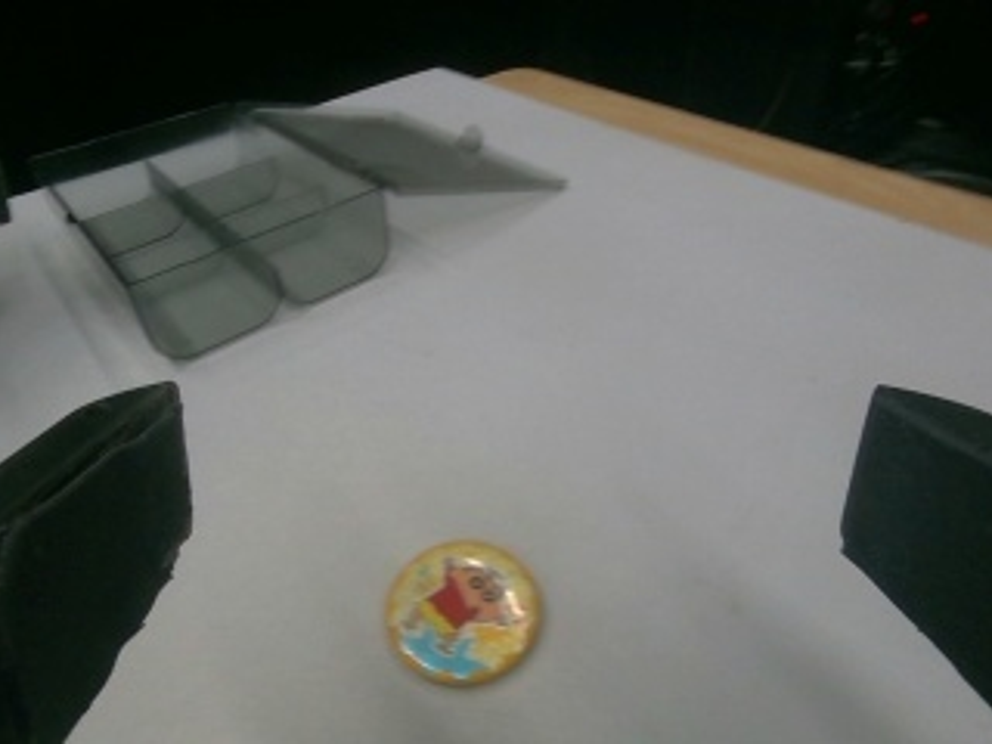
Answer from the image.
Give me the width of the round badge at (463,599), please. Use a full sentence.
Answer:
Measured across, the round badge at (463,599) comes to 4.3 cm.
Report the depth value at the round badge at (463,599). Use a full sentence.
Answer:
Measured from the camera, the round badge at (463,599) is 19.3 cm away.
